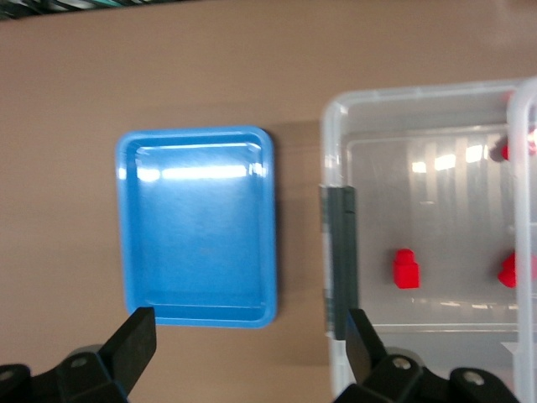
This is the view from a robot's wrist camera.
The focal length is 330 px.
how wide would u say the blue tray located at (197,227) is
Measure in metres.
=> Maybe 0.271 m.
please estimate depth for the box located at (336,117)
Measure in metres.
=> Its depth is about 0.364 m.
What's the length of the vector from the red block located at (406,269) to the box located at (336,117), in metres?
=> Roughly 0.270 m.
